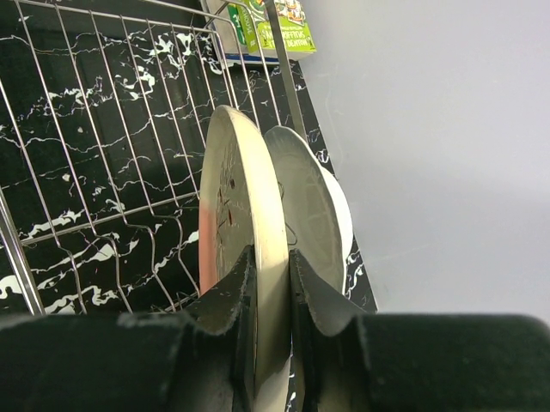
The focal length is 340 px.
Tell me how far into the scene the spot at pixel (x=356, y=191) sits, measured from the camera. Report lengths in metres. Tell me briefly. The depth of the spot at pixel (x=356, y=191) is 0.664 m.
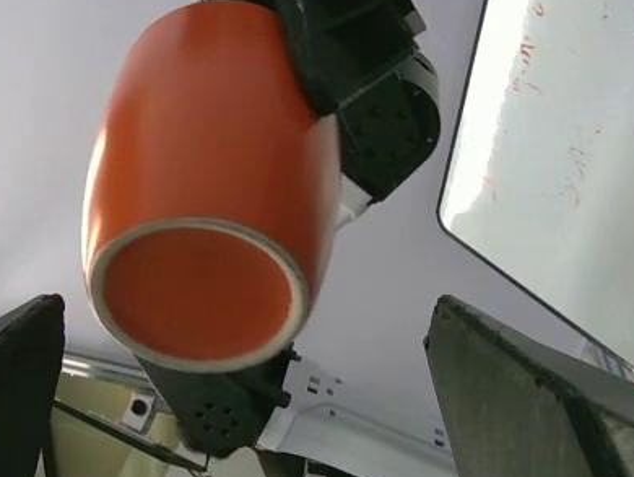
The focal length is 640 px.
Tell me how far into the scene the spot at pixel (x=142, y=376) sits, measured from the camera. Report lengths in metres. Tell me briefly. The depth of the spot at pixel (x=142, y=376) is 1.040 m.
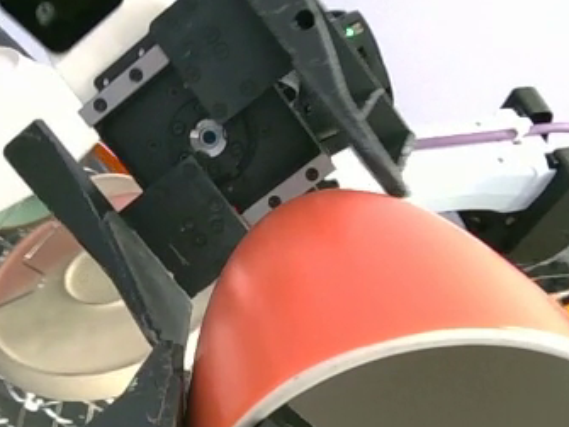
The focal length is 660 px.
Tell me how far into the scene the spot at pixel (x=537, y=102) sits, measured from the camera. Report lengths in metres. Tell me briefly. The depth of the spot at pixel (x=537, y=102) is 0.511 m.
